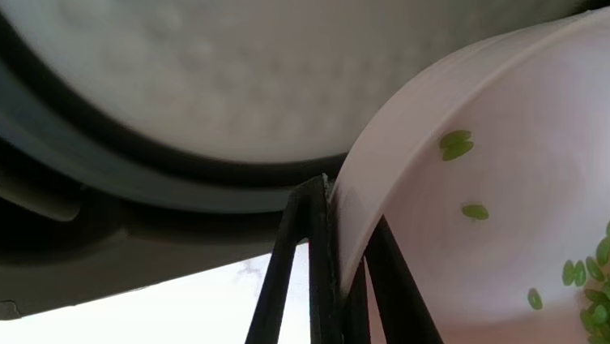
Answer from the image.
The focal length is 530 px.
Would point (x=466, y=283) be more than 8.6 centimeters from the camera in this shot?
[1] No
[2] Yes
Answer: 2
